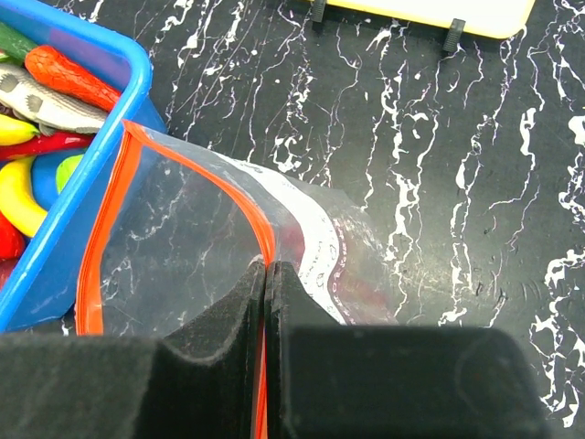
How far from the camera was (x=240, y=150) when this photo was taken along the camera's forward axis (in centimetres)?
44.2

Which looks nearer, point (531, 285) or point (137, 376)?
point (137, 376)

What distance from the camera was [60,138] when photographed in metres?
0.416

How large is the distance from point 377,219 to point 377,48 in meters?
0.197

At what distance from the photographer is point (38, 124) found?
40.8cm

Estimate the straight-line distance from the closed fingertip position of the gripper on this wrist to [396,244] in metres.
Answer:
0.275

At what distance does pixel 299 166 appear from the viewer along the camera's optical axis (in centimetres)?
42.9

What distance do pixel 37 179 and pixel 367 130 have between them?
1.247 feet

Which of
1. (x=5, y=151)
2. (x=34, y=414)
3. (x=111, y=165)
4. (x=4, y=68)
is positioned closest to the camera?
(x=34, y=414)

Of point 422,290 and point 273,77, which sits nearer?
point 422,290

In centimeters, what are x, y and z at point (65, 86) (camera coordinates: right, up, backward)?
(-23.3, 13.6, -40.2)

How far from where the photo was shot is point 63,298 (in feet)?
1.322

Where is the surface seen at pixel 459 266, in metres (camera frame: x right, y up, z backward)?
(0.163, -0.046, -0.388)

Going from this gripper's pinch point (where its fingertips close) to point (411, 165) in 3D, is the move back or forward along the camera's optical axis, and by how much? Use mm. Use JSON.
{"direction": "forward", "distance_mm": 265}

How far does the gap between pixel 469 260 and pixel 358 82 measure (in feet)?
0.729

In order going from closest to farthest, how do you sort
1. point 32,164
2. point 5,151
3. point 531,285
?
point 531,285
point 5,151
point 32,164

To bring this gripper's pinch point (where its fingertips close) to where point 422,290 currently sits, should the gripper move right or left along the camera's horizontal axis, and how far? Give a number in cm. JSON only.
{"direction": "right", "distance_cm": 13.7}

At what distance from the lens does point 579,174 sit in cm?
39.1

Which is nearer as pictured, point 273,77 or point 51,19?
point 51,19

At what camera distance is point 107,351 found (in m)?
0.034

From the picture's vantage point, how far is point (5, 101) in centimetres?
40.0

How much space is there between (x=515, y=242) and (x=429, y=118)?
153 millimetres

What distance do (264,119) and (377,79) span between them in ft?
0.436

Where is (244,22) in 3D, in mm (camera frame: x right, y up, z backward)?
(-58, 237, -476)

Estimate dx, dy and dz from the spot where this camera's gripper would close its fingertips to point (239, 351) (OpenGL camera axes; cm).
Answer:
(-0.1, -0.8, 6.8)

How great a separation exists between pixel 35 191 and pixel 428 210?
43.6 cm

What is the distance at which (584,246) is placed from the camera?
1.237 ft
